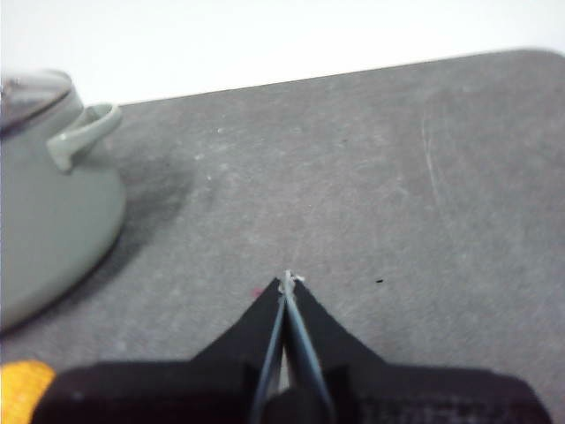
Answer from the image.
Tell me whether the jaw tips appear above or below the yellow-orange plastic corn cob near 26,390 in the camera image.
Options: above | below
above

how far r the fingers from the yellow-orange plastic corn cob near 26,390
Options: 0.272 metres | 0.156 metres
0.156 metres

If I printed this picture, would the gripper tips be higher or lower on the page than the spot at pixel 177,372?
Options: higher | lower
higher

